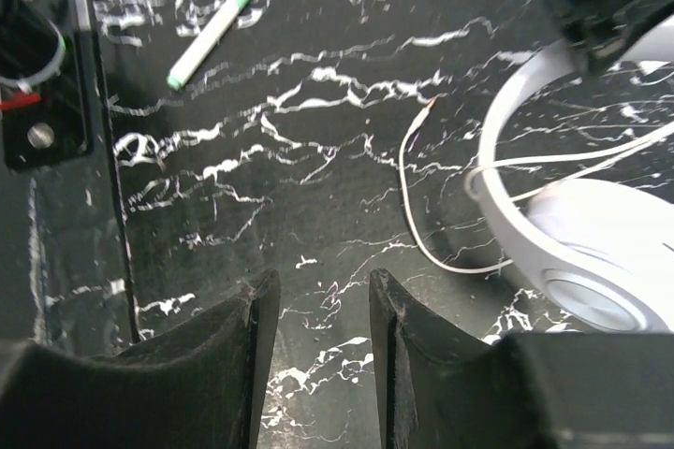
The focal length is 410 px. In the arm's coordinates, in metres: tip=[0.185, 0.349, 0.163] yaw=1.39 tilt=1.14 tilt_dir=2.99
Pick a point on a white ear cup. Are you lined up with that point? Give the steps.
White ear cup: pixel (619, 224)
Going straight down, the gripper lands at: (340, 308)
Gap right in the picture ≈ 0.126 m
Gap up in the picture ≈ 0.024 m
Picture right, in the arm's axes = (cos(yaw), sin(yaw)) = (cos(1.39), sin(1.39)) = (0.180, 0.984)
Picture up, in the arm's axes = (-sin(yaw), cos(yaw)) = (-0.984, 0.180)
Move = gap right · picture right + gap up · picture up = 0.126 · (0.180, 0.984) + 0.024 · (-0.984, 0.180) = (-0.001, 0.128) m
Target = tip + move = (0.185, 0.349) + (-0.001, 0.128) = (0.184, 0.477) m
Distance to move = √((-0.001)² + 0.128²) = 0.128 m
Lined up (within 0.02 m)? 0.128 ≥ 0.02, so no
